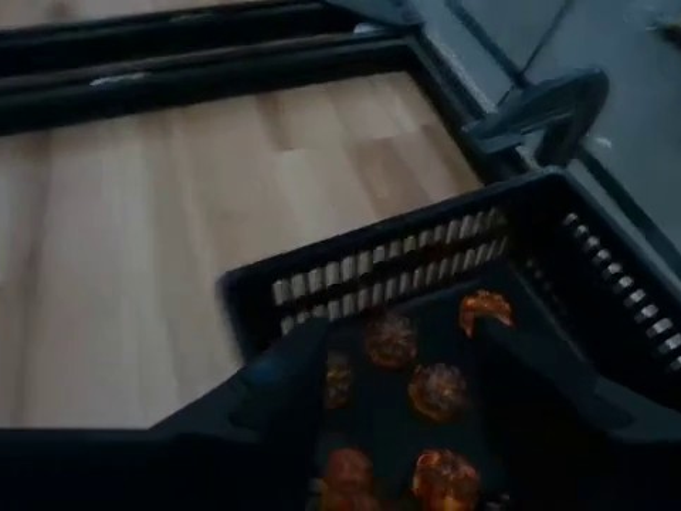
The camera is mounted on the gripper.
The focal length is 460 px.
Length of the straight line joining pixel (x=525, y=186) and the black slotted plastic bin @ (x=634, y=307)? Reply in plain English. The Euclidean distance from pixel (x=525, y=186) to the black slotted plastic bin @ (x=634, y=307) measures 6.5cm.
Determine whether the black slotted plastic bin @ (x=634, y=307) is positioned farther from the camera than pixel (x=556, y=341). no
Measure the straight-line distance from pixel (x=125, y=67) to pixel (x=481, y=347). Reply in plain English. Pixel (x=125, y=67) and pixel (x=481, y=347) are 29.0cm apart.
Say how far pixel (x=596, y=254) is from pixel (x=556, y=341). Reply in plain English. Pixel (x=596, y=254) and pixel (x=556, y=341) sit about 4.5cm from each other.
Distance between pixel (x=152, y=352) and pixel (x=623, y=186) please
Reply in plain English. In the real scene, pixel (x=152, y=352) and pixel (x=623, y=186) are separated by 157.3cm, point to point.
